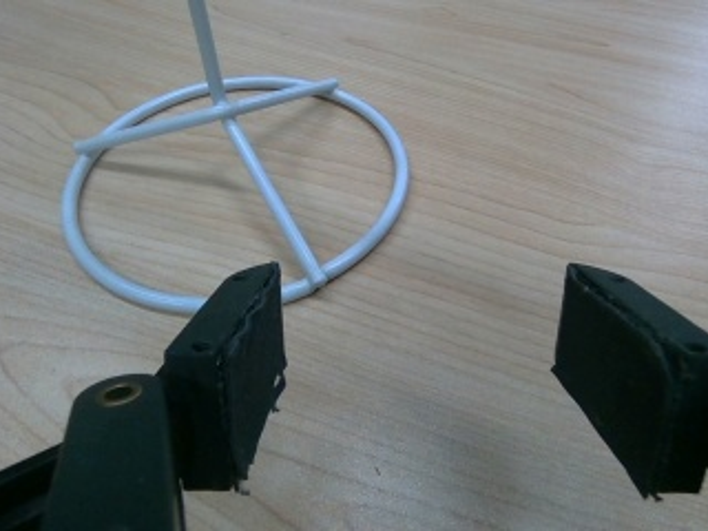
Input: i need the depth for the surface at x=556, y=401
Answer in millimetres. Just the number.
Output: 138
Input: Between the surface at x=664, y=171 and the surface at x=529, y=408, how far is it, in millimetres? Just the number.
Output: 132
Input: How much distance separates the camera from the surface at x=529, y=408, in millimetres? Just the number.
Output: 137
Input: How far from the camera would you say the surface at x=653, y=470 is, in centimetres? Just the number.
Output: 6.9
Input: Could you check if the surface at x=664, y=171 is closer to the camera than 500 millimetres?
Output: Yes
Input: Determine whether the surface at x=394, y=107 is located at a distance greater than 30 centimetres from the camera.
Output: No
